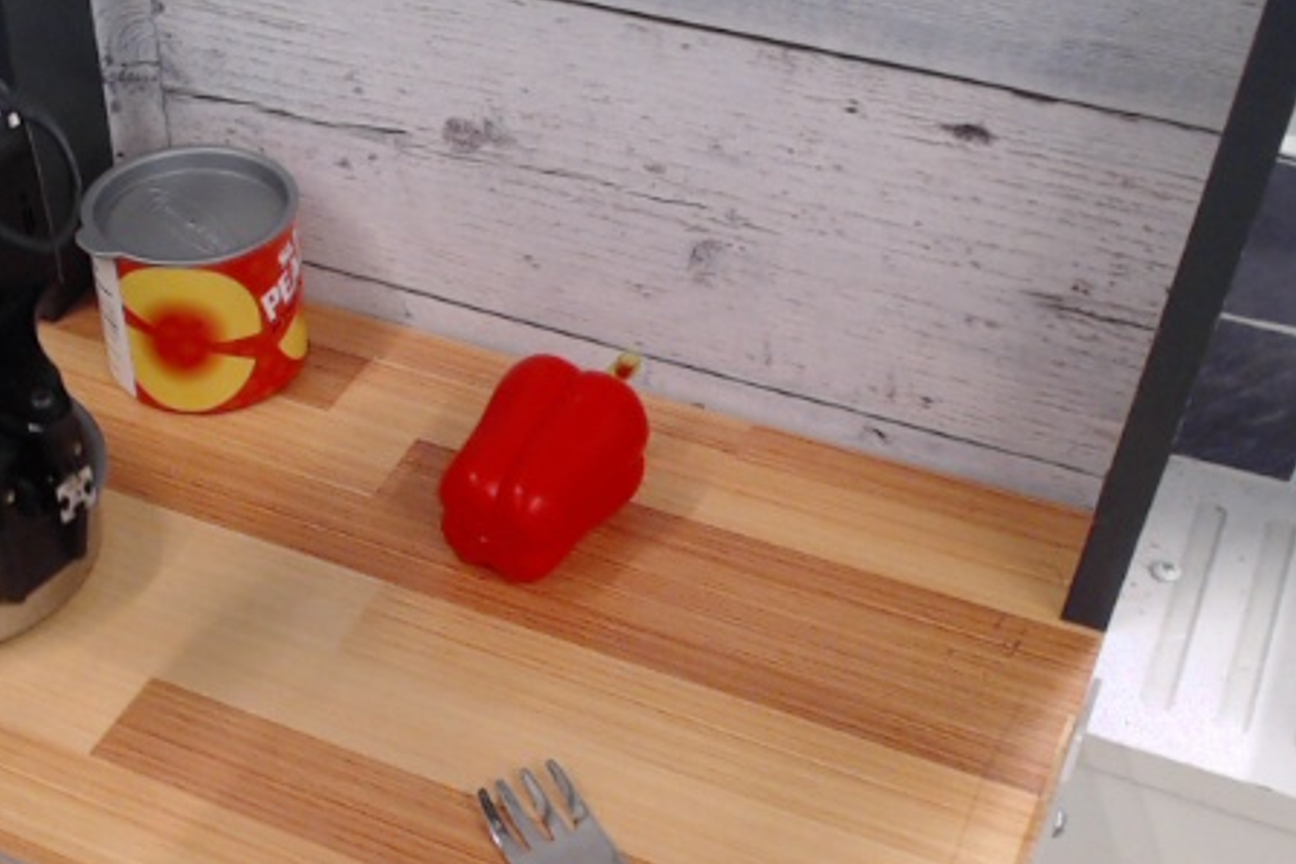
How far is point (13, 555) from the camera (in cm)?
40.6
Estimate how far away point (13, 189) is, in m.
0.384
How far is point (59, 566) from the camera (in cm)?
43.1
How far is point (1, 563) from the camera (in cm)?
41.3
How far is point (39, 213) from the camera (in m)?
0.394
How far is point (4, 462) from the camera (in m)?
0.387
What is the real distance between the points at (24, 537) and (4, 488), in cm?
1.7
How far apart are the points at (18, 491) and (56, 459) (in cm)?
1.2
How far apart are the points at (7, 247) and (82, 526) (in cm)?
7.0
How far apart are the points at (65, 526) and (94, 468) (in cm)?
2.3
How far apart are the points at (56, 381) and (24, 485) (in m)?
0.026
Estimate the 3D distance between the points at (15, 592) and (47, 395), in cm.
6.1
